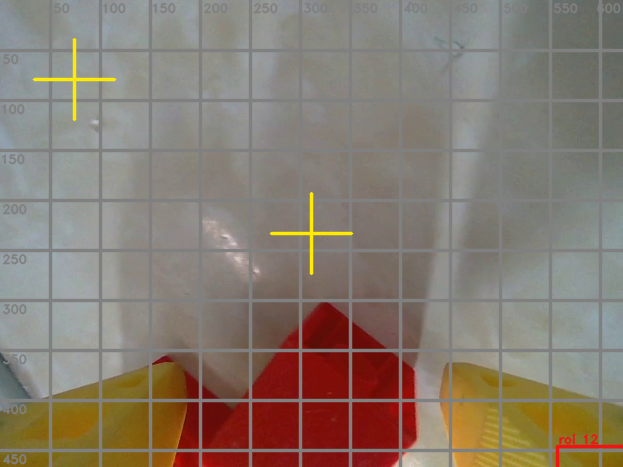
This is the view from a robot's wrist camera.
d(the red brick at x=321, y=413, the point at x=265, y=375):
0.014 meters
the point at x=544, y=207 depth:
0.092 meters
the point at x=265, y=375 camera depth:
0.080 meters
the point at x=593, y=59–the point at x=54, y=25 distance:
0.153 meters
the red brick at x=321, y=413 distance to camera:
0.078 meters
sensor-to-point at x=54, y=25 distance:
0.121 meters
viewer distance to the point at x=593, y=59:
0.087 meters
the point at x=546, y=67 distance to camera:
0.089 meters
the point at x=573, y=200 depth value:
0.090 meters
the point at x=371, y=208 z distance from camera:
0.102 meters
